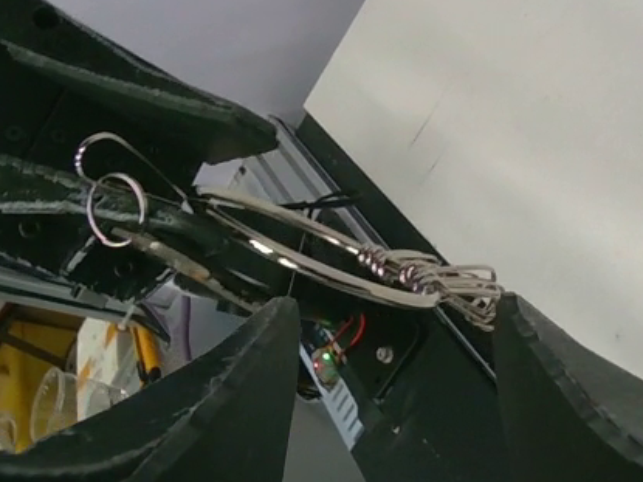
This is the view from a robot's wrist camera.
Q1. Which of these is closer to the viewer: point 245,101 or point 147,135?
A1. point 147,135

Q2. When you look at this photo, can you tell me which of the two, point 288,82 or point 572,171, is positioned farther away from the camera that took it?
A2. point 288,82

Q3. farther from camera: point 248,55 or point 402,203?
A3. point 248,55

